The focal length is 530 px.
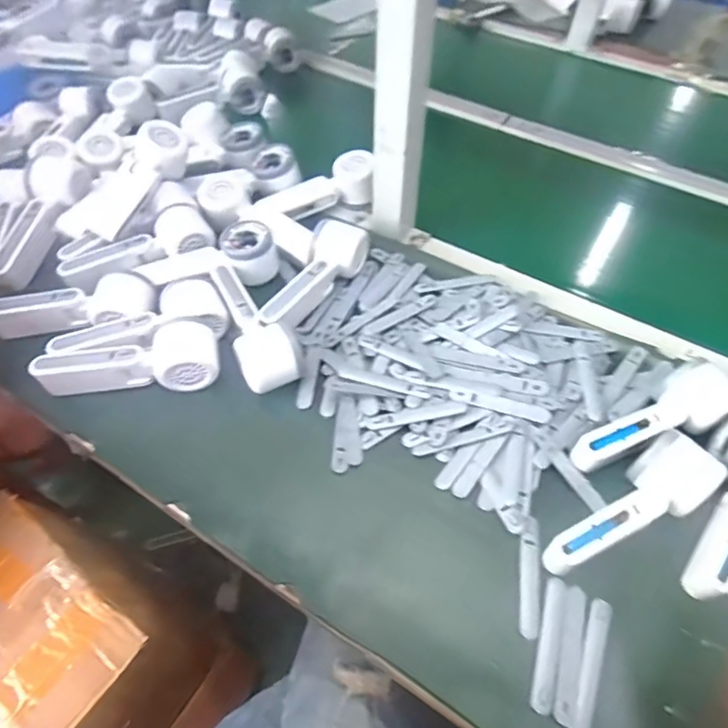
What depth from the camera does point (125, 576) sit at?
2.316 ft

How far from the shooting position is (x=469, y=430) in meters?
0.496

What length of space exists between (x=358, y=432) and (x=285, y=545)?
119 mm

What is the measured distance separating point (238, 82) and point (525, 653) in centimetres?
83.6

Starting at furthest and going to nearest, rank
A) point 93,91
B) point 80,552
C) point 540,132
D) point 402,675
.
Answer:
point 540,132 > point 93,91 > point 80,552 > point 402,675

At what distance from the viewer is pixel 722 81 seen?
98.1 centimetres

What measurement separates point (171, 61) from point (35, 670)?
0.886 m

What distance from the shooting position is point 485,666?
0.393 metres

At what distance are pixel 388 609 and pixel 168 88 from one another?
2.546 ft

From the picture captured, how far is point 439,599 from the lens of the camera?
16.51 inches

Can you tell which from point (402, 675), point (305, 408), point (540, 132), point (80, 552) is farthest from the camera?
point (540, 132)

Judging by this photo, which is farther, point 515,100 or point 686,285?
point 515,100

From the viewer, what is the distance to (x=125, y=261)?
59.3 centimetres

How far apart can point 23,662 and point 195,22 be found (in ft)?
3.308

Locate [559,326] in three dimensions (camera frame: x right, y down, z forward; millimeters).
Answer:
(214, -41, 574)

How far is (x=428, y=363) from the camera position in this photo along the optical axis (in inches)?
21.20

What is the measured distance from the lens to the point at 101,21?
930mm

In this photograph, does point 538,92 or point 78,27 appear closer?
point 78,27

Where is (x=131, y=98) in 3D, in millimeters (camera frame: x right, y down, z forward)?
(-330, -377, 749)

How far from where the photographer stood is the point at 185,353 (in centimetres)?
51.7

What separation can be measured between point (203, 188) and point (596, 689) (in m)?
0.635

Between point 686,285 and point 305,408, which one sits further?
point 686,285

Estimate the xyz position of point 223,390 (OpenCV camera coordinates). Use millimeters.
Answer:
(-138, 26, 517)
